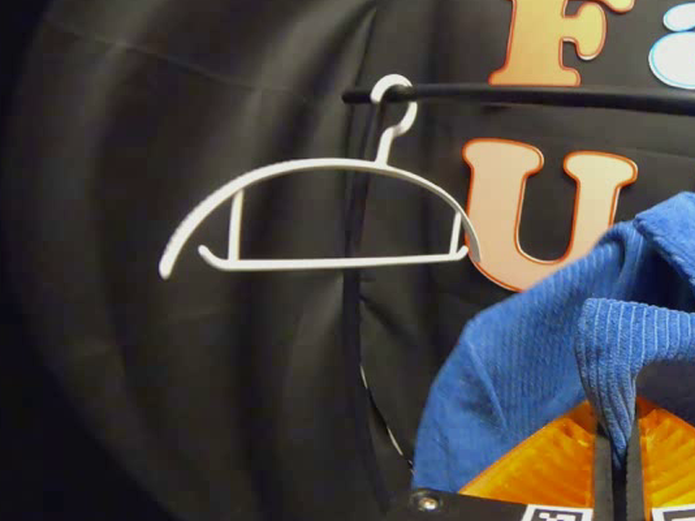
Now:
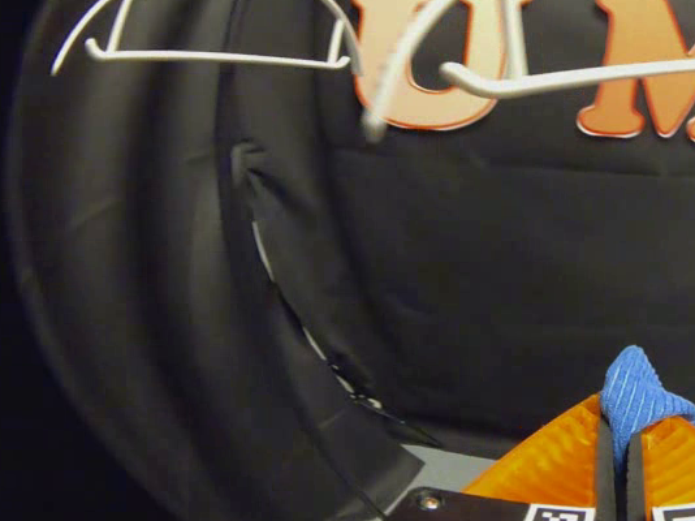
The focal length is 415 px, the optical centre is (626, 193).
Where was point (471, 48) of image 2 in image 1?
[578, 228]
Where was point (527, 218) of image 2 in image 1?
hidden
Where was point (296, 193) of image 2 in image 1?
[398, 322]
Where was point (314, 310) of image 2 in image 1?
[401, 416]
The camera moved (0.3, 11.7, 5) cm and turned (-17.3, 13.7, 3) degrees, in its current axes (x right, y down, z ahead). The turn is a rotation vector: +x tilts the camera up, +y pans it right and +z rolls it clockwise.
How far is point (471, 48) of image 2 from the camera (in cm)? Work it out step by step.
In image 1: (578, 228)
Lens distortion: too large to triangulate
Depth ~ 61.3 cm
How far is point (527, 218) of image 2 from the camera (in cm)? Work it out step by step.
In image 1: hidden, so can't triangulate
Depth ~ 74.7 cm
